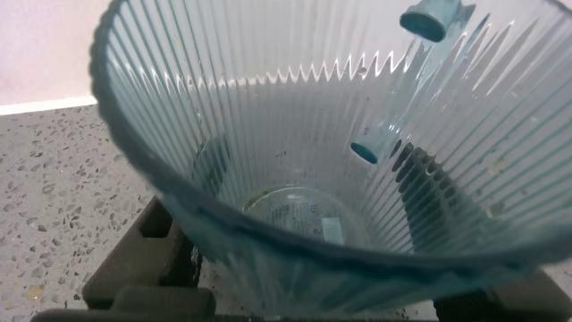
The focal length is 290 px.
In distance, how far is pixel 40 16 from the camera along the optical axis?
0.138m

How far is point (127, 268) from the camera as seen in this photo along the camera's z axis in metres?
0.068

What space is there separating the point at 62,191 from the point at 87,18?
8.7cm

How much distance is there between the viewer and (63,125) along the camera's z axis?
16.0 cm

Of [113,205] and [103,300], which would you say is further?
[113,205]

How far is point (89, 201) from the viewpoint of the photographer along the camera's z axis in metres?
0.137

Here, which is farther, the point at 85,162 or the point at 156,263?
the point at 85,162

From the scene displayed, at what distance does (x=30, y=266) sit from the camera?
0.118 metres

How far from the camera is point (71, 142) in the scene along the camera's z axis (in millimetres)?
155

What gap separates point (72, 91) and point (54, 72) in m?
0.013

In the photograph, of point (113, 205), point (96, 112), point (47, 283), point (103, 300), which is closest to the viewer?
point (103, 300)

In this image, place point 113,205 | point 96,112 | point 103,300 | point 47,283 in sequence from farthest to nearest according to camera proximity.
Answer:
point 96,112
point 113,205
point 47,283
point 103,300

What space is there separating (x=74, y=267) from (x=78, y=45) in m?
0.113

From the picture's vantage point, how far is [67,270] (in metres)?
0.119

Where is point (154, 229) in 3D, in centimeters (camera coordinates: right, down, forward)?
(-3.6, 1.8, 8.0)

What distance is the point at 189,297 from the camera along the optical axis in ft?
0.202

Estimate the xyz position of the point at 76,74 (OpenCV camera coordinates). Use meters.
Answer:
(-0.117, -0.051, 0.162)

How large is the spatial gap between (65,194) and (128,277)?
10.0 cm

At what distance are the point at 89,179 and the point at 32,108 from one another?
64 mm

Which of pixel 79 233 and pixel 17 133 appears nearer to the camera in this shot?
pixel 79 233

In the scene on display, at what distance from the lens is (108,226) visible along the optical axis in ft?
0.431

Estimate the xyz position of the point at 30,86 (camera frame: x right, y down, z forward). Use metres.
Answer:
(-0.140, -0.043, 0.159)

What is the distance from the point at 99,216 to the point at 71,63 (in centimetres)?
8.9
